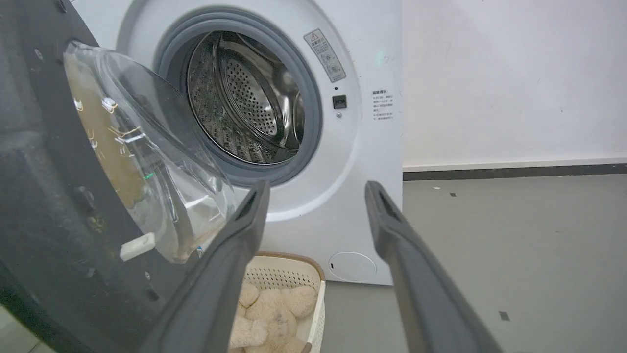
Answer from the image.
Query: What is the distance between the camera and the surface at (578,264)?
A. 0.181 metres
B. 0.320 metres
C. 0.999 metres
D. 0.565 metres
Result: D
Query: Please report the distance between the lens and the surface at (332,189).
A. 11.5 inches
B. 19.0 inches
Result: B
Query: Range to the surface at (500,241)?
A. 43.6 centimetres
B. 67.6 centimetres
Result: B
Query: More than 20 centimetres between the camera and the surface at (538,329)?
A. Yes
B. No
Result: A
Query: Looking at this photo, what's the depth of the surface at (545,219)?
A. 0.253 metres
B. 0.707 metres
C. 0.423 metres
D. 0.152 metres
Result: B
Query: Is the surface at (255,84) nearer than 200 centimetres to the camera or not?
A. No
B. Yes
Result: B
